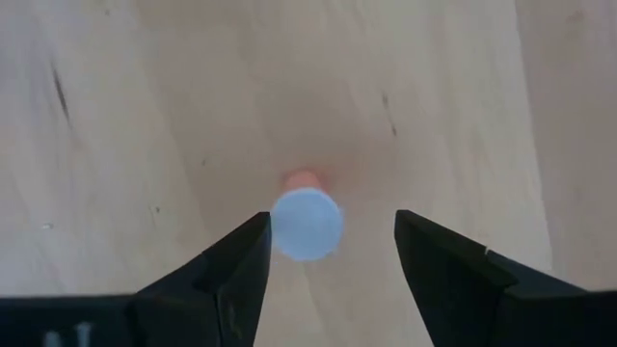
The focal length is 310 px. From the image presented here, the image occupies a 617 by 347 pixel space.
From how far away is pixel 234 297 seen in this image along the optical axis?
0.07 metres

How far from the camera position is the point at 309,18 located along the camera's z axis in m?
0.16

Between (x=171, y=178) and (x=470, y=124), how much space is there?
0.543 ft

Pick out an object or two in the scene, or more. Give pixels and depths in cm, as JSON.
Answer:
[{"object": "small pink-bodied white-capped bottle", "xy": [308, 222], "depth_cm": 12.1}]

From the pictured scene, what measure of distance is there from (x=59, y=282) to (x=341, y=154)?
18.3 cm

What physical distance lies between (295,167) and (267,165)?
0.01 meters

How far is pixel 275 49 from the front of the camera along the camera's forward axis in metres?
0.16

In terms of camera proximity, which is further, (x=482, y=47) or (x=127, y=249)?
(x=127, y=249)

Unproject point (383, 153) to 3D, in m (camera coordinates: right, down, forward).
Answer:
(0.040, -0.011, 0.170)

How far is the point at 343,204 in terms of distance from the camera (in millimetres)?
175

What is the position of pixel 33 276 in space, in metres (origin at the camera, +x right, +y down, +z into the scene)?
(-0.164, 0.061, 0.184)

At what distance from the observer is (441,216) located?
0.576ft

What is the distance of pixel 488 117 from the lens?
0.545 ft

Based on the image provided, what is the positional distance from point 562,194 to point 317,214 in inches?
5.81

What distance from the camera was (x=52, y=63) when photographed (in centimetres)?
16.3

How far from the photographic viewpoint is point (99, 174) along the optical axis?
17.3cm

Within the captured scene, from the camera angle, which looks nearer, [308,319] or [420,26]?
[420,26]
